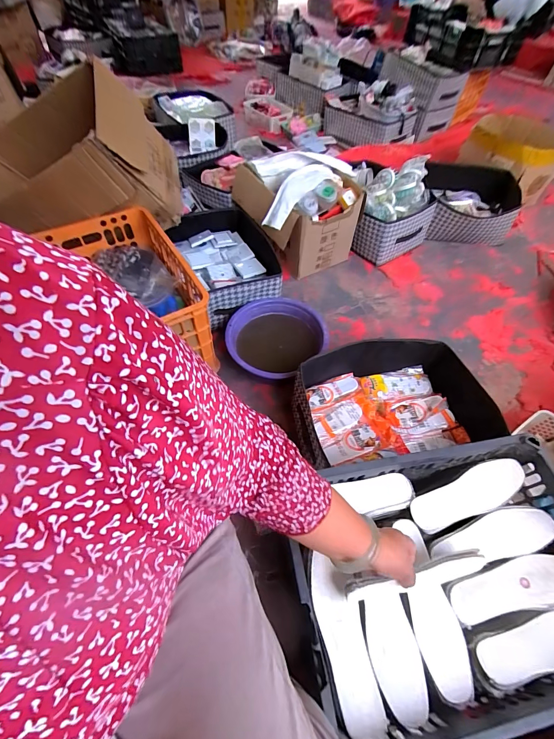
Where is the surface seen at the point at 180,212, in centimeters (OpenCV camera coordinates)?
(-31.0, -50.2, 104.5)

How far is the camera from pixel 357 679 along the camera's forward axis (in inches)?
17.61

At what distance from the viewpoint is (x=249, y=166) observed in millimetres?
1155

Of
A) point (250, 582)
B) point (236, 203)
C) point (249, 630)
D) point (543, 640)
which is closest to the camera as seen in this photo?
point (249, 630)

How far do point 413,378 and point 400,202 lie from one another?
29.28 inches

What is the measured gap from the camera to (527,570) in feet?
1.772

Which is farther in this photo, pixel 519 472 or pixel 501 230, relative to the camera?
pixel 501 230

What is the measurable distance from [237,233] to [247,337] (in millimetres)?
452

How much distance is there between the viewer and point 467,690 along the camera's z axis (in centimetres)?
45.0

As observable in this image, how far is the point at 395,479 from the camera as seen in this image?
594 millimetres

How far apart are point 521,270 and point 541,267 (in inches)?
2.92

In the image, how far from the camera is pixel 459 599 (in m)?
0.514

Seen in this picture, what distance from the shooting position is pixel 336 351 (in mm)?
820

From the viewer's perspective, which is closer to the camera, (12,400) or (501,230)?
(12,400)

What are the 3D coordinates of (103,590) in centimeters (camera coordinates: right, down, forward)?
(-9.0, 11.5, 17.0)

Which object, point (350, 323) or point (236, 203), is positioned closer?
point (350, 323)

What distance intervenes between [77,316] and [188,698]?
0.328 m

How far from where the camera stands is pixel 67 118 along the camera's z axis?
1.054m

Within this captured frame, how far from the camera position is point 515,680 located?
45.4 cm

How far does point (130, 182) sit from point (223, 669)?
3.406 ft

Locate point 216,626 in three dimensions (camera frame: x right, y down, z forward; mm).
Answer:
(-57, 241, 306)

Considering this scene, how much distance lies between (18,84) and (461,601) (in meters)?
2.165

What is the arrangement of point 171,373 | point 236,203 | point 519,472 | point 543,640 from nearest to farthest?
point 171,373 < point 543,640 < point 519,472 < point 236,203
